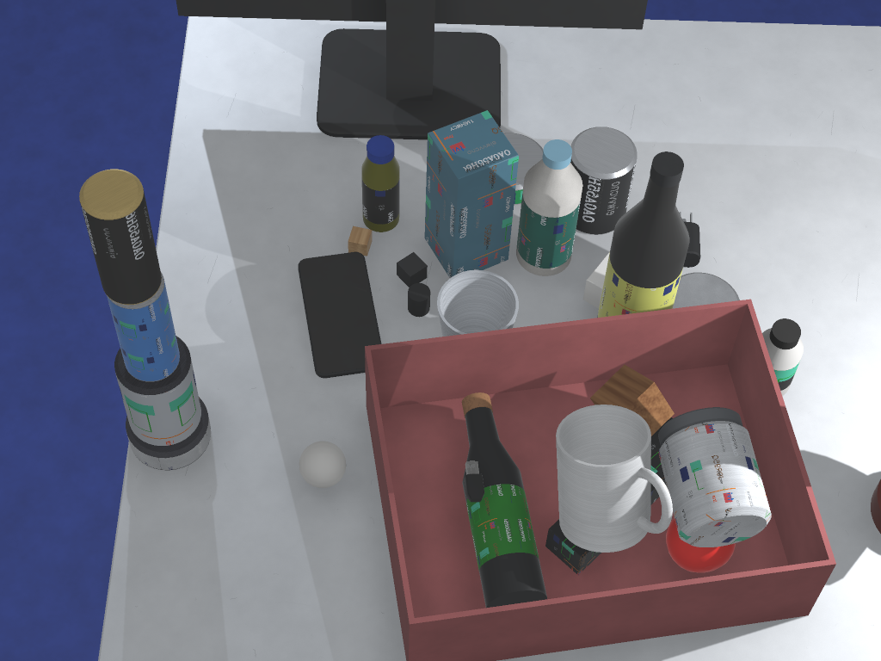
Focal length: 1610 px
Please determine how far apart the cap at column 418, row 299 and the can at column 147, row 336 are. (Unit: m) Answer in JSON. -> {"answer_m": 0.37}
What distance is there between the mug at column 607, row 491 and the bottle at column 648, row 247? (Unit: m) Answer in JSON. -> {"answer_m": 0.25}
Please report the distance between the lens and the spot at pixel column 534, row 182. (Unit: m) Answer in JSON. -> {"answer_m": 1.70}
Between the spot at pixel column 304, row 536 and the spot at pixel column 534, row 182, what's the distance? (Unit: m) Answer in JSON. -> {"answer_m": 0.44}
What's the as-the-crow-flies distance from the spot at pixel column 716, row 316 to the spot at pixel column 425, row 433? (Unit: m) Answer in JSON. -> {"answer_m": 0.33}
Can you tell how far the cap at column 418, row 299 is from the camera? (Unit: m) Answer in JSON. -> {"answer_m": 1.75}
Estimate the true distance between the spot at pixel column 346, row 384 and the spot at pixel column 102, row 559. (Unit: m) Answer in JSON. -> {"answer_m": 0.94}
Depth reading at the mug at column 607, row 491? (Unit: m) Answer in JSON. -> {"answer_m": 1.49}
